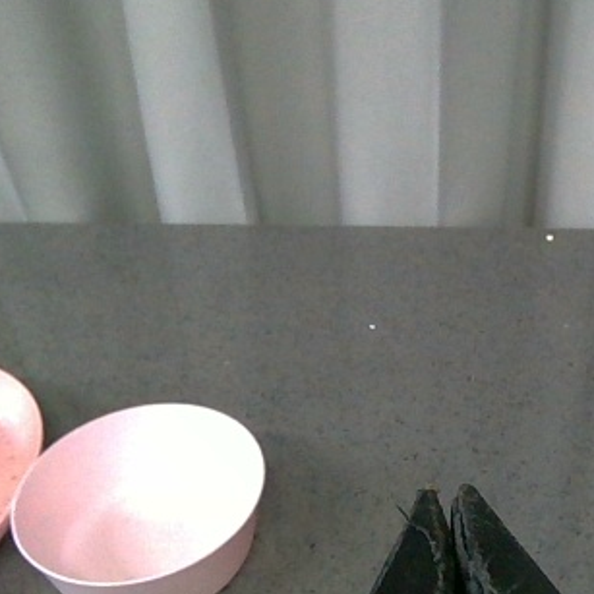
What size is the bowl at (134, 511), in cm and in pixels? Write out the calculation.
Real size: about 11.8 cm
Edge pixels: (62, 591), (233, 420)
Apparent size = sqrt((233 - 62)^2 + (591 - 420)^2) = 242 px
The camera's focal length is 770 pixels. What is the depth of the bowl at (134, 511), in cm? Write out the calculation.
Distance from the camera = focal length * real size / apparent size = 770 * 11.8 / 242 = 37.5 cm
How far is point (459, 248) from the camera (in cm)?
68.8
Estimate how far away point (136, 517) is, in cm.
40.7
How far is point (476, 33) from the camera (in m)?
0.609
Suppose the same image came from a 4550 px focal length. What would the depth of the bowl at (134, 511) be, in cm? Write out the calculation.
Distance from the camera = focal length * real size / apparent size = 4550 * 11.8 / 242 = 221.9 cm
